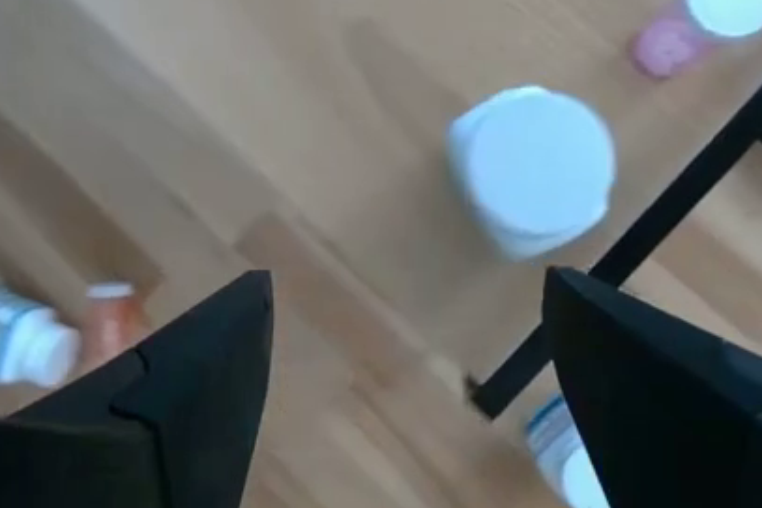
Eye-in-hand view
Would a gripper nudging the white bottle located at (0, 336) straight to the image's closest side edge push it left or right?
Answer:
Left
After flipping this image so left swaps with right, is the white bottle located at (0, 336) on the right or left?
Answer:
Right
